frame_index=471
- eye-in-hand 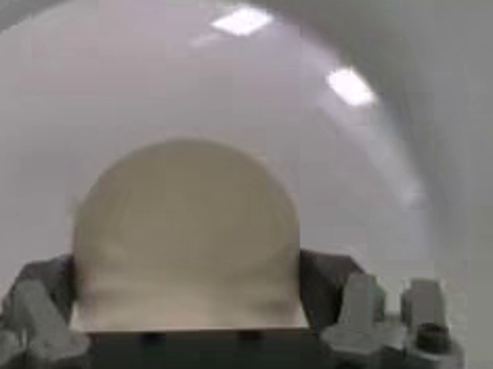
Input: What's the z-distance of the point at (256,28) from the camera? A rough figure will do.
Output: It's roughly 31 centimetres from the lens.
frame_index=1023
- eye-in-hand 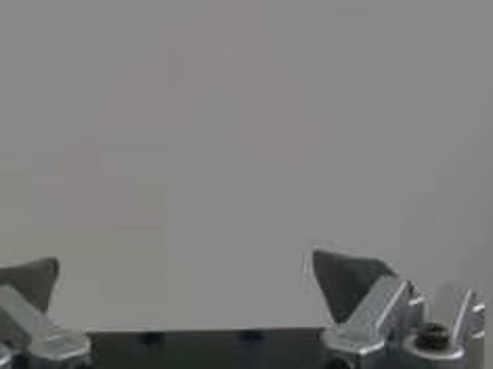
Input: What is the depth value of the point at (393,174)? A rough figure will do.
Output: Around 63 centimetres.
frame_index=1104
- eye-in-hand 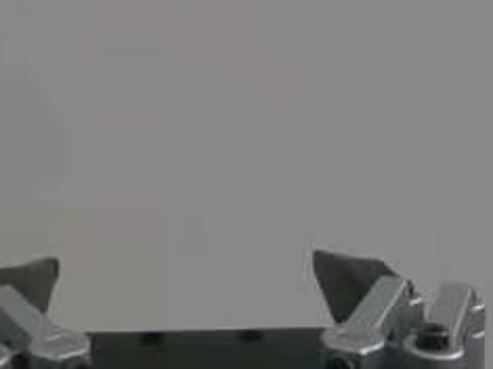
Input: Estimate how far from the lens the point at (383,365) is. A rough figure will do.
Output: Approximately 17 centimetres.
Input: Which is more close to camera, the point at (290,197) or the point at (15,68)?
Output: Going with the point at (15,68).
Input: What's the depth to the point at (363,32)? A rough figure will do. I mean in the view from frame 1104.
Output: Maybe 52 centimetres.
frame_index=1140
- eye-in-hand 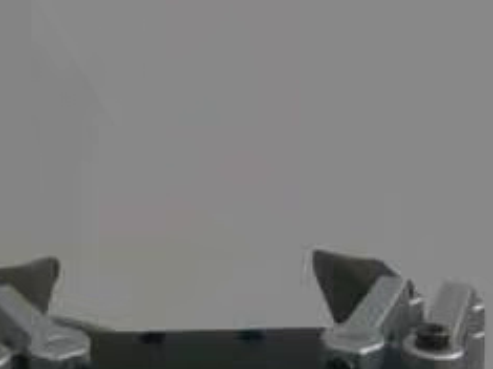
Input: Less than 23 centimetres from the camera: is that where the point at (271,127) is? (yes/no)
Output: no
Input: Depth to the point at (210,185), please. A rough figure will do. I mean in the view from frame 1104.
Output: Maybe 52 centimetres.
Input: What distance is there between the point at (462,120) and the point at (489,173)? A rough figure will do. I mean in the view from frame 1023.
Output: Roughly 5 centimetres.
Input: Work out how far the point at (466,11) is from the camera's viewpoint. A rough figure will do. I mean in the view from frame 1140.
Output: 53 centimetres, roughly.
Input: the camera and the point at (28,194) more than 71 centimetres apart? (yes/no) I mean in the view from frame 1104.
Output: no
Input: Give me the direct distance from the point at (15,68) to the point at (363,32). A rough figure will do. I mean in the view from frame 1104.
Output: About 25 centimetres.
